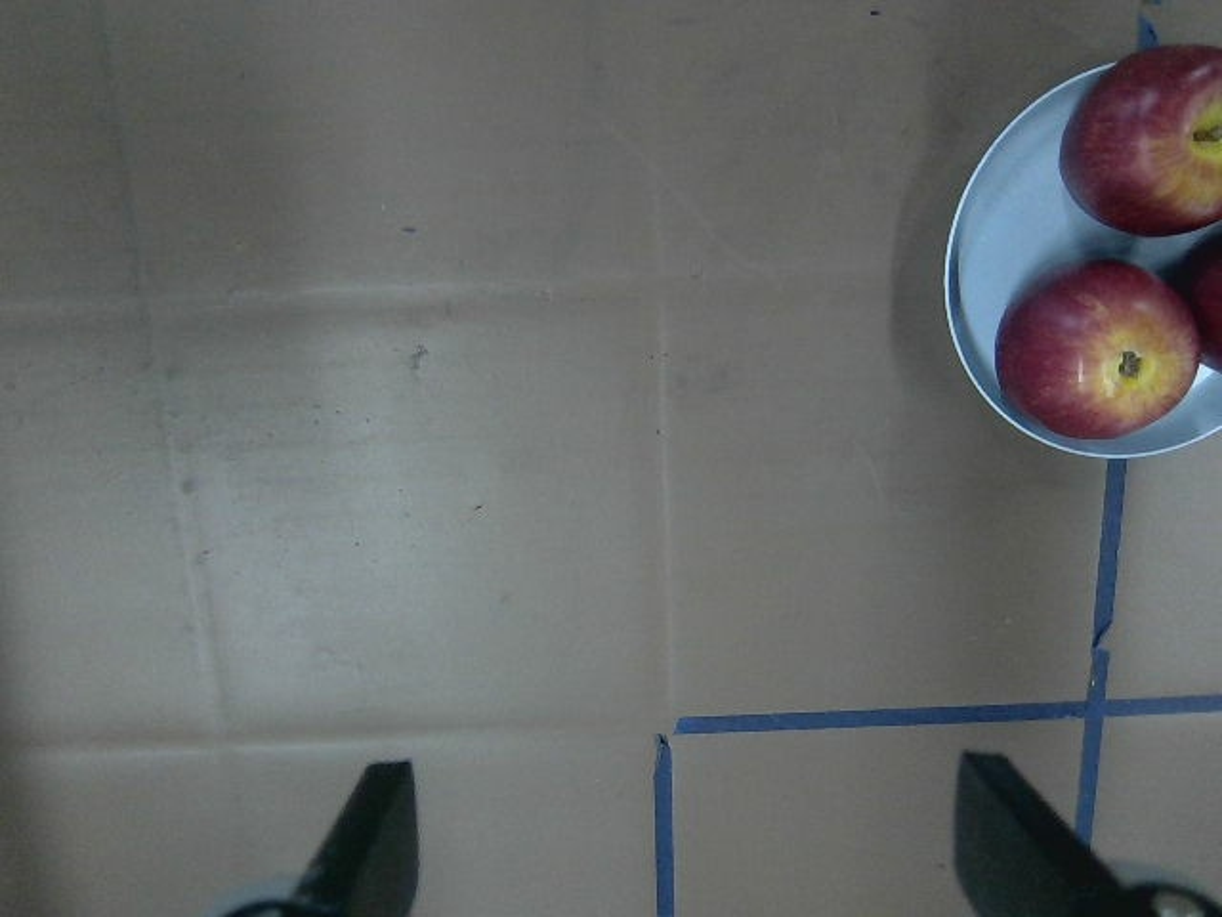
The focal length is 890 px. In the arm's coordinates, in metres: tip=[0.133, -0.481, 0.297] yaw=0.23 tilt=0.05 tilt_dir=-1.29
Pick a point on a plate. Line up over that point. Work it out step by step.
Plate: pixel (993, 289)
Where the gripper would land: (641, 486)
Error right in the picture: about 0.171 m
Error up in the picture: about 0.094 m
Picture right, in the arm's axes = (cos(yaw), sin(yaw)) = (cos(0.23), sin(0.23)) = (0.974, 0.228)
Picture up, in the arm's axes = (-sin(yaw), cos(yaw)) = (-0.228, 0.974)
Move = error right * picture right + error up * picture up = 0.171 * (0.974, 0.228) + 0.094 * (-0.228, 0.974) = (0.145, 0.131) m
New position = tip + move = (0.133, -0.481) + (0.145, 0.131) = (0.278, -0.350) m
Length of the move = sqrt(0.145^2 + 0.131^2) = 0.195 m
Lined up already (within 0.02 m)? 0.195 >= 0.02, so no
